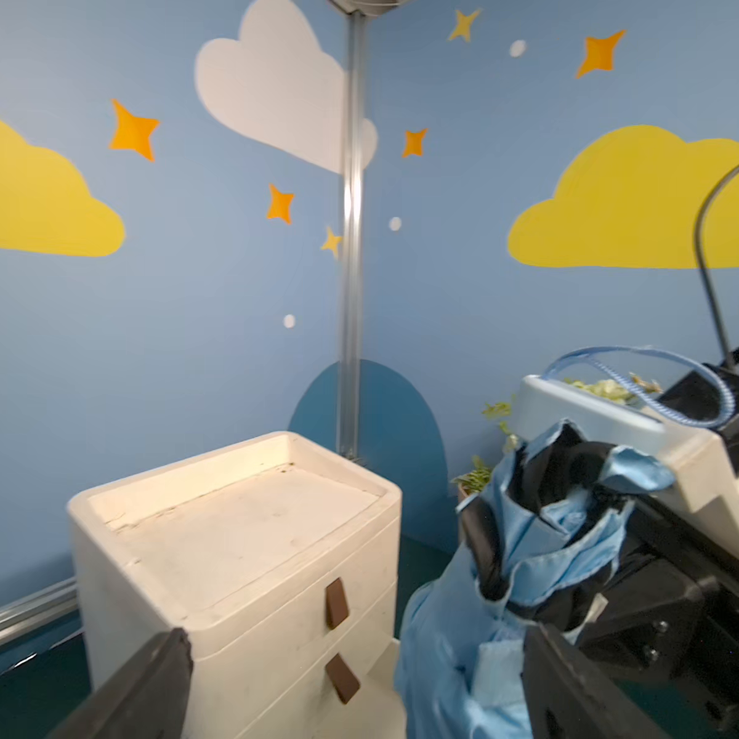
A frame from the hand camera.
- Which direction, left or right, aligns the end effector with the drawer at x=245, y=675?
- left
- Does pointing the jaws straight at the drawer at x=245, y=675 require an upward or a downward shift in the gripper camera image?
- down
